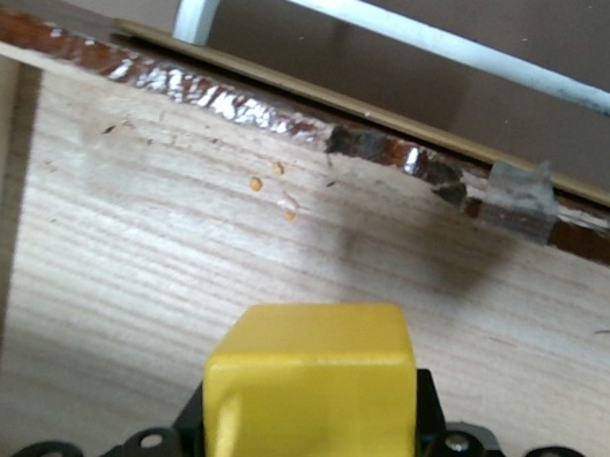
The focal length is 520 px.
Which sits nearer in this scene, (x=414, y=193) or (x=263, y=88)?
(x=263, y=88)

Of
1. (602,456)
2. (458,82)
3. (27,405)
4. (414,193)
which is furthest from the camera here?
(458,82)

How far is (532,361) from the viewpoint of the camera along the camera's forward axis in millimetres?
227

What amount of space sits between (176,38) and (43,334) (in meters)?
0.164

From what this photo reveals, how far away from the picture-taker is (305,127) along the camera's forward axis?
5.50 inches

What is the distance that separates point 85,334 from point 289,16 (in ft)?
0.666

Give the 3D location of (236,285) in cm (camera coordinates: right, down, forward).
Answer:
(-3.0, 2.5, 23.7)

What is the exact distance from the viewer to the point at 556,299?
215 mm

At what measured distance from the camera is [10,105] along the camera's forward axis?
0.222 meters

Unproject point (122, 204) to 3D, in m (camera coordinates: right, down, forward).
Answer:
(-0.078, -0.011, 0.233)

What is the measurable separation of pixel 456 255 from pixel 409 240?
0.83 inches

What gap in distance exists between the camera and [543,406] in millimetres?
234

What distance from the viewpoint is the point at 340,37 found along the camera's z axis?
0.302m

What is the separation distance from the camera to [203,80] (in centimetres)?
14.0

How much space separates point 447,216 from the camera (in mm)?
211

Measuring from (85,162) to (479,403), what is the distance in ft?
0.674

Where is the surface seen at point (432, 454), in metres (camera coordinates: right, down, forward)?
(0.027, 0.048, 0.110)

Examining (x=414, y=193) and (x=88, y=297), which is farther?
(x=88, y=297)

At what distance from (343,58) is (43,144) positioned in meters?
0.167

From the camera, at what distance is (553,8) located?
0.900 feet

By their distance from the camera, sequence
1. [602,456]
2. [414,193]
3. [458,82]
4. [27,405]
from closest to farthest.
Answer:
[414,193], [602,456], [27,405], [458,82]

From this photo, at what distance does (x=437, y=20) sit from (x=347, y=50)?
5.5 cm
